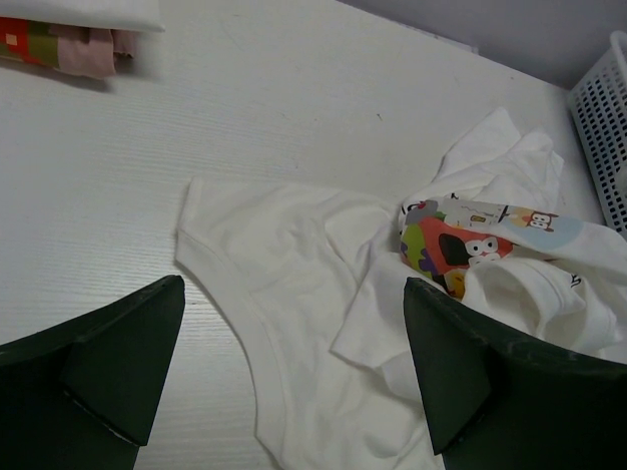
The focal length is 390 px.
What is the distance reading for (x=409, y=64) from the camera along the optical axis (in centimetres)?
52.9

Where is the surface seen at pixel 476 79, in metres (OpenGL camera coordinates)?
(0.240, 0.229, -0.584)

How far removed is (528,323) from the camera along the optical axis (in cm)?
33.1

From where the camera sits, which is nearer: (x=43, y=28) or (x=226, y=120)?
(x=43, y=28)

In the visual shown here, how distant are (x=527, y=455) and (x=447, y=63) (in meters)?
0.594

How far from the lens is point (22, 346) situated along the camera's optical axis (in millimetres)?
81

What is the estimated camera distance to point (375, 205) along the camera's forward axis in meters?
0.411

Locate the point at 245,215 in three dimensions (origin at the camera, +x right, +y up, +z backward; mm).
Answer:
(-60, 17, -346)

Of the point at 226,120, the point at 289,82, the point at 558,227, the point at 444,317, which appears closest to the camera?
the point at 444,317

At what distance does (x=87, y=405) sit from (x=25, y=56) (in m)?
0.333

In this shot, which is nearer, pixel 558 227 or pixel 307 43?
pixel 558 227

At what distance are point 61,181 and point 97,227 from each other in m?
0.046

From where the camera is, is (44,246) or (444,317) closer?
(444,317)

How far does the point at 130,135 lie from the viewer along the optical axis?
33.6cm

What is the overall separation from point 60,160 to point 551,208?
560mm

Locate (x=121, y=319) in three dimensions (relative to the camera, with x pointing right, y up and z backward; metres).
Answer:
(-0.050, -0.022, -0.100)

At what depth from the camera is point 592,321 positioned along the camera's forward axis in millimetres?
321

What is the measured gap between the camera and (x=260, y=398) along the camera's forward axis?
0.303 m

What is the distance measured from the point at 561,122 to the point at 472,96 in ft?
0.639

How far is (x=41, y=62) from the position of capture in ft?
1.016

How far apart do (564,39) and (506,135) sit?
219 mm

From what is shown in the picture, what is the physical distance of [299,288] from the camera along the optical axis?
346mm

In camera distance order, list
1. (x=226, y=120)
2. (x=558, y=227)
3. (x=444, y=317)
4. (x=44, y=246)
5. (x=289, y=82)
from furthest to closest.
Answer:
(x=289, y=82) > (x=226, y=120) > (x=558, y=227) > (x=44, y=246) > (x=444, y=317)
